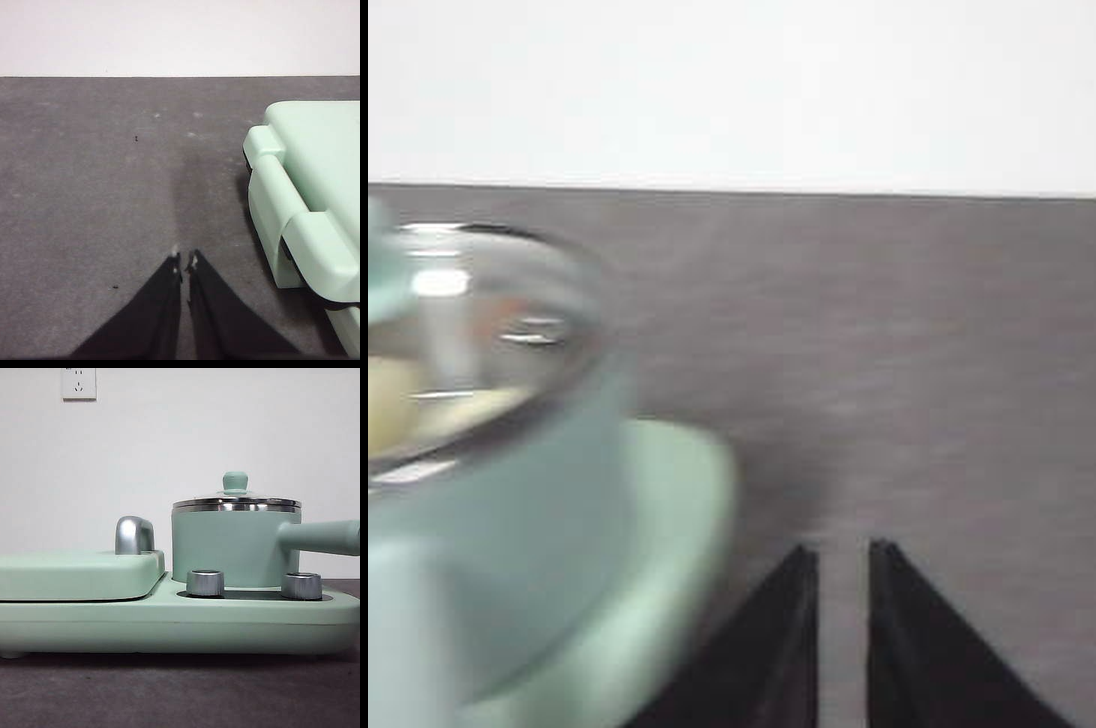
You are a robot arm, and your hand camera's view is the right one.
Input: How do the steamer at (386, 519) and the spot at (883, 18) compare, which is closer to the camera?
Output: The steamer at (386, 519) sits closer.
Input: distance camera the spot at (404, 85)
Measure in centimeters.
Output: Depth: 83.7 cm.
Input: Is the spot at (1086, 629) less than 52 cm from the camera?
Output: yes
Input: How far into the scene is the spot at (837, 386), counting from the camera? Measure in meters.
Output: Looks like 0.538 m.
